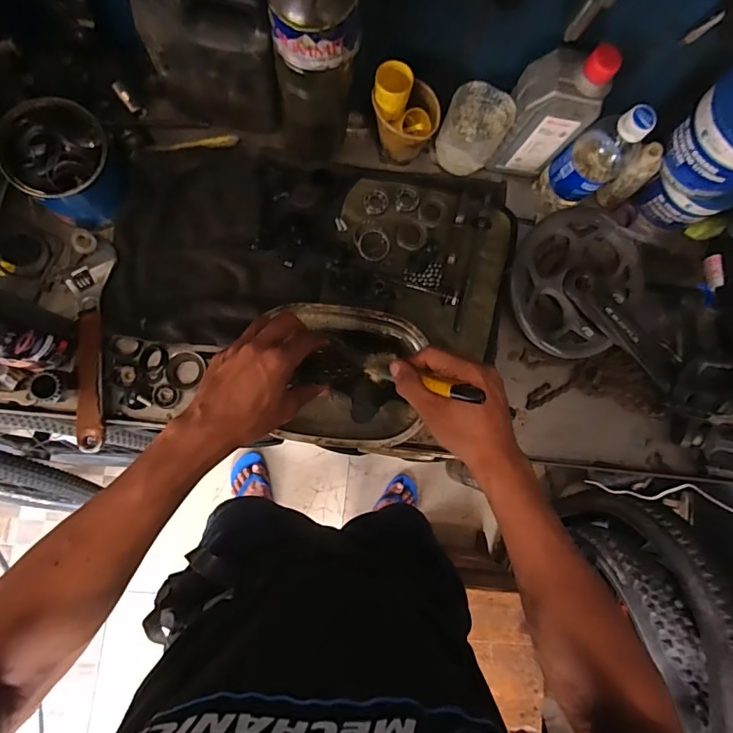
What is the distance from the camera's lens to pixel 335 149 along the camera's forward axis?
0.574 metres

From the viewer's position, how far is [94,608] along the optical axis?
1.149 feet

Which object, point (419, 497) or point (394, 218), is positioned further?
point (419, 497)

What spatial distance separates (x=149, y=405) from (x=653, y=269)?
626mm

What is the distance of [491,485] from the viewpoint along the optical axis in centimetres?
41.8

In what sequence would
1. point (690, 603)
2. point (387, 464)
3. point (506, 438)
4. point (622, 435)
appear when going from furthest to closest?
point (387, 464), point (690, 603), point (622, 435), point (506, 438)

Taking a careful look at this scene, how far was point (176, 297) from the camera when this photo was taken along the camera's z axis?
1.822 ft

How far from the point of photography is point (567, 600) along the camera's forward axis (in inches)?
14.84

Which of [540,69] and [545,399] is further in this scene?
[545,399]

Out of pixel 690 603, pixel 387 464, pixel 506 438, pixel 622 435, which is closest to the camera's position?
pixel 506 438

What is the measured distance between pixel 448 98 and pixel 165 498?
500 mm

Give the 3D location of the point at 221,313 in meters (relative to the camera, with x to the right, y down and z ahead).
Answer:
(-0.170, -0.063, 0.558)

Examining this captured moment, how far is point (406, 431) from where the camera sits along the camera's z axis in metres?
0.531

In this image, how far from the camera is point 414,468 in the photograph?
1410mm

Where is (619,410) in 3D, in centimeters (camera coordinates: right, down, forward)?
(31.8, 5.5, 59.8)

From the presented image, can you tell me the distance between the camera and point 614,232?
1.911ft

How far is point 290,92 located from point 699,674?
1.179 m

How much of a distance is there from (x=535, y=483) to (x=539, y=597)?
0.302 feet

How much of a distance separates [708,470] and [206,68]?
721 mm

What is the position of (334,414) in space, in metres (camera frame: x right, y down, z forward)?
(-0.036, 0.054, 0.540)

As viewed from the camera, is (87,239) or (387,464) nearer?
(87,239)

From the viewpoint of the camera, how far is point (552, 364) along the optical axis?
0.600m

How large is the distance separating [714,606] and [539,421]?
62.3 cm
